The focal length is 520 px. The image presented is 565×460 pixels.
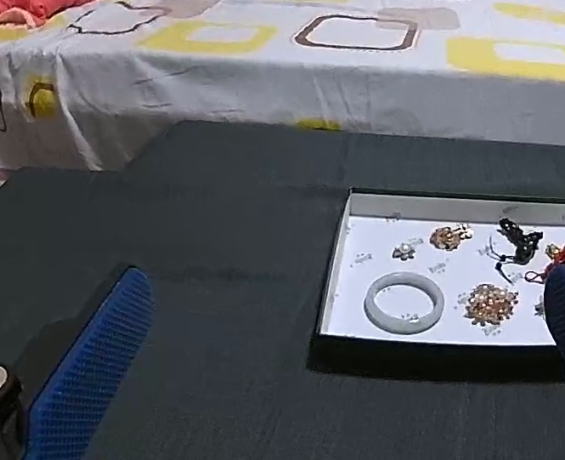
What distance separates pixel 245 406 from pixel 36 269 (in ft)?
0.900

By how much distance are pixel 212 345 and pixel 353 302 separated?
13.0cm

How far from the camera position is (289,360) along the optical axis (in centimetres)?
42.1

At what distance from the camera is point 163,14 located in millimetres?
1084

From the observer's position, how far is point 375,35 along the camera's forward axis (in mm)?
910

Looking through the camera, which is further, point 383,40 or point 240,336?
point 383,40

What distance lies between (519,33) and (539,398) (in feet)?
2.554

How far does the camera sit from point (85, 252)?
534 millimetres

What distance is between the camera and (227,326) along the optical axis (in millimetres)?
452

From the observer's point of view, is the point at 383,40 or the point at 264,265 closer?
the point at 264,265

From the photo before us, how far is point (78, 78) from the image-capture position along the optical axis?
903mm

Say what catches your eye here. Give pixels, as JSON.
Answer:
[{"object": "pale bangle", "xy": [404, 303]}]

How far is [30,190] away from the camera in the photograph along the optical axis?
633mm

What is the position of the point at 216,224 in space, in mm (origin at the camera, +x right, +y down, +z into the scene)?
(-72, -4, 568)

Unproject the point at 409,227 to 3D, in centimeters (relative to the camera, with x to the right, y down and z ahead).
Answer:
(13.4, -0.1, 54.7)

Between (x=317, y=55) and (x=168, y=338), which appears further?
(x=317, y=55)

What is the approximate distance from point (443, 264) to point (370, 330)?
4.44 inches

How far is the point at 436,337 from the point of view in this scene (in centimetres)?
42.6
